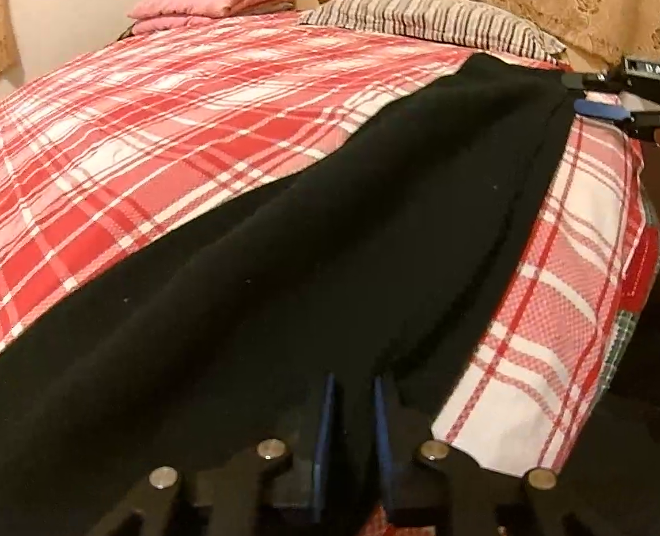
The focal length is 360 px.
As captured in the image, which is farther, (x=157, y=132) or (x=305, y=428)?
(x=157, y=132)

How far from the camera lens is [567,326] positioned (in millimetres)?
139

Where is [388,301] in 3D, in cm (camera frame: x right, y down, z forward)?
(2.3, 1.3, 13.6)

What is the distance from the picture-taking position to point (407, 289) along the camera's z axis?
14.0 centimetres

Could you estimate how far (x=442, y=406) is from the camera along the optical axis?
12.1cm

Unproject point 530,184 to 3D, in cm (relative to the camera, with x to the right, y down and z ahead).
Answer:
(11.9, -5.2, 18.3)

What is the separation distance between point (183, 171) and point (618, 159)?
319 millimetres

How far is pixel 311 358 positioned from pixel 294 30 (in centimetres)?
78.3

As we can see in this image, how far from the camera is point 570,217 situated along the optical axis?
6.70 inches

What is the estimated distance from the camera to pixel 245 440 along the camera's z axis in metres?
0.10

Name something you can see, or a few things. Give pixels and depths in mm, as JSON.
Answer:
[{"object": "red plaid bed", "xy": [133, 130], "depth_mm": 276}]

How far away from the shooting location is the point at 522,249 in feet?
0.53

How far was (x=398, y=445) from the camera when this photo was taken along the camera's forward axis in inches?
3.01

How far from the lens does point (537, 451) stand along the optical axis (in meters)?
0.11

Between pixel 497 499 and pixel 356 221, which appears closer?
pixel 497 499

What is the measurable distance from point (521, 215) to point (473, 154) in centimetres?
4.8

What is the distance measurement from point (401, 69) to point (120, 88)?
390 mm

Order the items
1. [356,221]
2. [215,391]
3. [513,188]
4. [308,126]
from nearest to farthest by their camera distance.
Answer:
[215,391] < [356,221] < [513,188] < [308,126]
